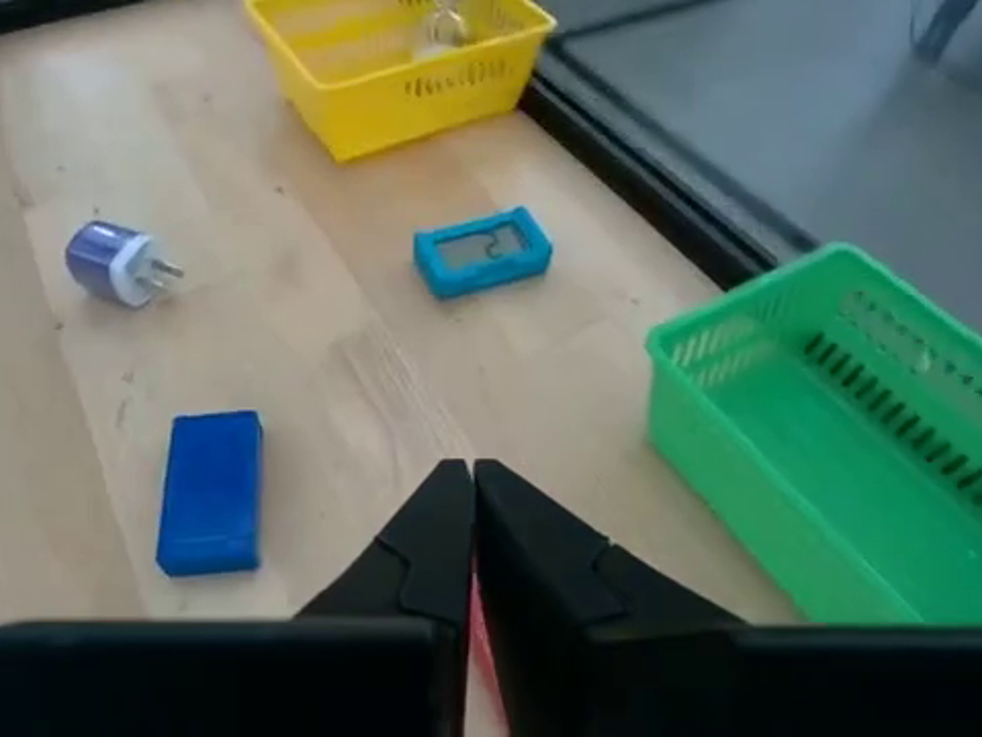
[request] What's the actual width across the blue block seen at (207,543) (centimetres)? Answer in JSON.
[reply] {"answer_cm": 3.6}
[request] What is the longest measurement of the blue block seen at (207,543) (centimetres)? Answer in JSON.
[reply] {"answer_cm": 6.2}
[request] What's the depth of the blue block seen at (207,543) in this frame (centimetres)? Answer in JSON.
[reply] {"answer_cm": 23.7}
